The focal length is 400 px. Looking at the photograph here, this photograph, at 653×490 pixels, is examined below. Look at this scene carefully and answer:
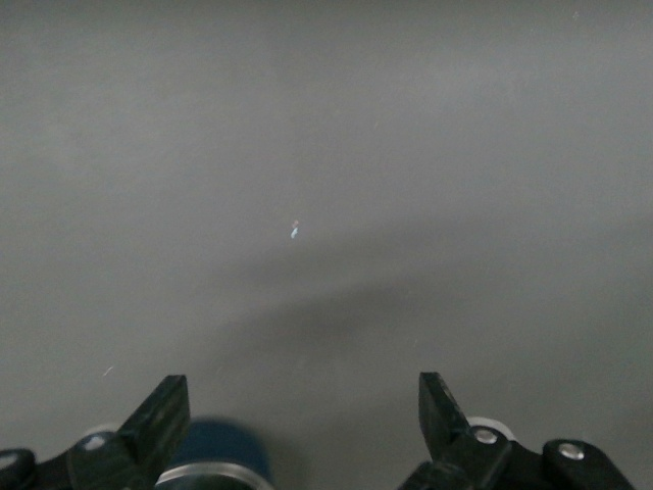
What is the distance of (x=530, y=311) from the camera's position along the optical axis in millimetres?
541

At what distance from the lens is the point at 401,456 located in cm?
51.9

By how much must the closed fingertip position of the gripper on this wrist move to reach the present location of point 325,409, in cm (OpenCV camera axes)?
(0.6, 13.2, 31.4)

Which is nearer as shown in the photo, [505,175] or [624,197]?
[505,175]

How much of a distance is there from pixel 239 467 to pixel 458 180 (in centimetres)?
40.1

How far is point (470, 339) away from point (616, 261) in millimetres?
257

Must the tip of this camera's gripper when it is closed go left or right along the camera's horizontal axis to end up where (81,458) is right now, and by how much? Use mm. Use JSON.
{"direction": "left", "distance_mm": 52}

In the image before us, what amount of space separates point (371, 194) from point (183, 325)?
0.25 metres

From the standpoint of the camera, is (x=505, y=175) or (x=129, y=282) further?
(x=505, y=175)

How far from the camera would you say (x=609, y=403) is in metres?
0.61

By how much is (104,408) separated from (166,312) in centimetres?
11.9

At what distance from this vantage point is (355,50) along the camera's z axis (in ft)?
1.38

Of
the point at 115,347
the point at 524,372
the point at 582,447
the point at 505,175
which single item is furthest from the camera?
the point at 524,372

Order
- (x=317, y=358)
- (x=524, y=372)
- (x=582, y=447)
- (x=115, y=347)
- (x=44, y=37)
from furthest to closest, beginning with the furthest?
(x=524, y=372)
(x=317, y=358)
(x=115, y=347)
(x=44, y=37)
(x=582, y=447)

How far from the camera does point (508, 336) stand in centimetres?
53.7

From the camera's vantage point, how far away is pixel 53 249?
1.224 feet

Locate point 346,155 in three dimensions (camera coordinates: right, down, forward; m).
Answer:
(0.018, -0.103, 0.437)

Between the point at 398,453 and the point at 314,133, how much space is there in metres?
0.42

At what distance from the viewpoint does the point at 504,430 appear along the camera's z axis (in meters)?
0.56

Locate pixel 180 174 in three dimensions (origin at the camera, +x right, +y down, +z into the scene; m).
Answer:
(-0.150, -0.075, 0.394)

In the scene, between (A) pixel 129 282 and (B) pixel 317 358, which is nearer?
(A) pixel 129 282

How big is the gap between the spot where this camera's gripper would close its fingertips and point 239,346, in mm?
291

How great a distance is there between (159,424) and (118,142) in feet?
1.08

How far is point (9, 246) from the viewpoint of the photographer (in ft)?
1.19

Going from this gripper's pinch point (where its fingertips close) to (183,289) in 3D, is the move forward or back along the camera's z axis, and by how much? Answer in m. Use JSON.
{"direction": "forward", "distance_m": 0.247}

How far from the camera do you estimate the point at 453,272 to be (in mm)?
498

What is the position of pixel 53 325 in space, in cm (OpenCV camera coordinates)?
(-27.0, 7.4, 38.3)
